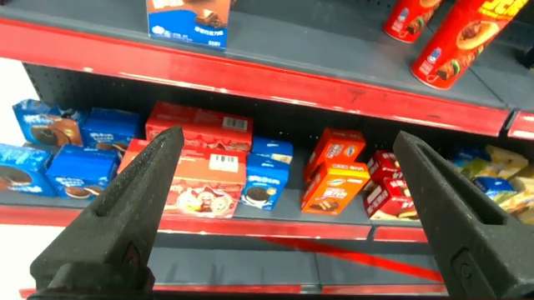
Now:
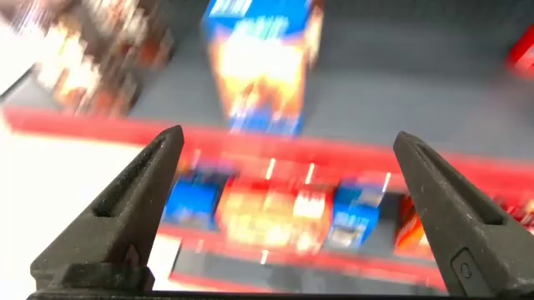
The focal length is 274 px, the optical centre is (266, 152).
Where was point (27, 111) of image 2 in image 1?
out of view
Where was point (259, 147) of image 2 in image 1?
[181, 61]
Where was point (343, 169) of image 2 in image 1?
[267, 90]
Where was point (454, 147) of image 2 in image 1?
[359, 71]
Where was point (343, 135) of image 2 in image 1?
[268, 53]
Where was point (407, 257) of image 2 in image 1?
[312, 215]
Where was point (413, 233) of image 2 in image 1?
[318, 188]
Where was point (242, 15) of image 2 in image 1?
out of view
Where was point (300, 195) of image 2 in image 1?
[214, 155]
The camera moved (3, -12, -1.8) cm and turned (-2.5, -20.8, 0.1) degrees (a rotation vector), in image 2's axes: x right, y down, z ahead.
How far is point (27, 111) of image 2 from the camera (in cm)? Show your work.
Same point in image 1: out of view, so can't triangulate
Depth by eye ≈ 39.7 cm
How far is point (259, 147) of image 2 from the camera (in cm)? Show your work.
Same point in image 1: (181, 61)
Lens distortion: small
Corrected for the turn = (181, 61) rotated by (2.5, 20.8, -0.1) degrees = (282, 52)
Shift in y = 52 - 147 = -95 px
Pixels from centre = 52 - 152 = -100 px
Depth = (focal length · move down - pixels from centre · move ahead) / shift = (274 · (-12) - (-100) · (-1.8)) / (-95) = (-3288 - 180) / (-95) = -3468 / (-95) = 36.5 cm
